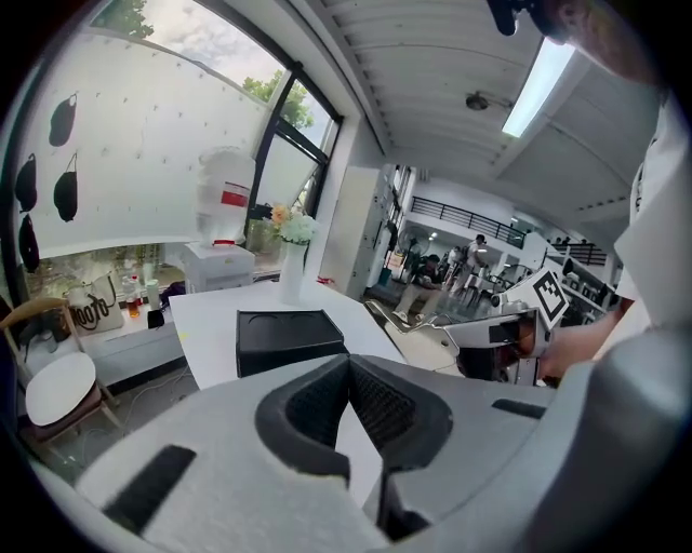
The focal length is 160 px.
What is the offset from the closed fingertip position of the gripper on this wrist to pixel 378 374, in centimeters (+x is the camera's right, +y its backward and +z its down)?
(0.9, 3.3, -0.1)

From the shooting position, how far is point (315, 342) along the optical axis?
0.351 m

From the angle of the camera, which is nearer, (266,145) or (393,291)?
(266,145)

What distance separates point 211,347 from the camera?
302 millimetres

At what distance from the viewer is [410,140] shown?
7.331 feet

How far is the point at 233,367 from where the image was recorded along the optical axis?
28.0cm

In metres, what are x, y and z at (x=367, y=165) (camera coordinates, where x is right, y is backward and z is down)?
(0.328, -2.245, -1.675)

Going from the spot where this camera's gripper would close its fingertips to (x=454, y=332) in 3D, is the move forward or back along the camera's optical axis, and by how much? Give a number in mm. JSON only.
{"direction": "forward", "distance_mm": 51}

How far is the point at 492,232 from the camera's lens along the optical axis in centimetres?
376.1

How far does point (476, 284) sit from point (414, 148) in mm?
3201

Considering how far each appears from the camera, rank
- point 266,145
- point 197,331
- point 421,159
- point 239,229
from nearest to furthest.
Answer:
point 197,331 → point 239,229 → point 266,145 → point 421,159

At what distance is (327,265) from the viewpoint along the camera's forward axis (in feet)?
6.566

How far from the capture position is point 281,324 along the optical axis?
0.378 metres

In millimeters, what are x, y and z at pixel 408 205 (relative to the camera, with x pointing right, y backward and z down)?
(1984, -4799, -2176)

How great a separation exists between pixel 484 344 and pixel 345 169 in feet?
7.012

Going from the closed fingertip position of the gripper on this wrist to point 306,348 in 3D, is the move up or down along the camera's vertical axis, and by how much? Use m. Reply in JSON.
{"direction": "down", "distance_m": 0.109}

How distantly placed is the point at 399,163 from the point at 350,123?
4.329ft

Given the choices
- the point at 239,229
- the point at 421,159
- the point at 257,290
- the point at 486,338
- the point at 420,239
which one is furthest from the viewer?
the point at 420,239

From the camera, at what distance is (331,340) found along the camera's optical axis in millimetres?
373

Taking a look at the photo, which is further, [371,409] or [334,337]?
[334,337]

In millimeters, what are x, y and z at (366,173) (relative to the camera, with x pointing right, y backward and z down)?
(231, -1695, -1157)

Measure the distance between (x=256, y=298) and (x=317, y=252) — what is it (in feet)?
4.956

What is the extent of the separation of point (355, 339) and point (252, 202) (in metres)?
1.337

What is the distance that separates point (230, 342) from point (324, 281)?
59.52 inches

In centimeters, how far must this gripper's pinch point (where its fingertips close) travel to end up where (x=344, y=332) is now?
45.6

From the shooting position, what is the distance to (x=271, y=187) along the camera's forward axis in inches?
59.47

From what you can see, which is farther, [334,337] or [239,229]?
[239,229]
